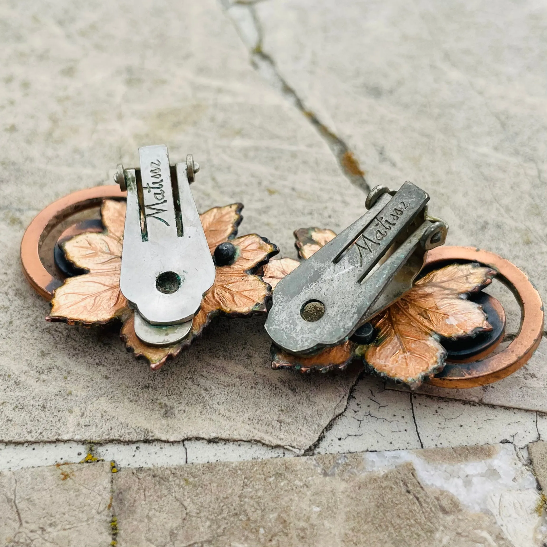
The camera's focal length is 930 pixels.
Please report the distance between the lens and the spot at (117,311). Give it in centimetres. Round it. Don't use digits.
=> nine centimetres
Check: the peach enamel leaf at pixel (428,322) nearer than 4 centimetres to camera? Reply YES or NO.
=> NO
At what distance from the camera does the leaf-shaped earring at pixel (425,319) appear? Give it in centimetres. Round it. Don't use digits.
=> nine centimetres
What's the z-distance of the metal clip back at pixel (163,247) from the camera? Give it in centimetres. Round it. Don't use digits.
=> ten centimetres
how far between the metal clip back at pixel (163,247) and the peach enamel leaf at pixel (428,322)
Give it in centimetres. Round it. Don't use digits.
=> three centimetres
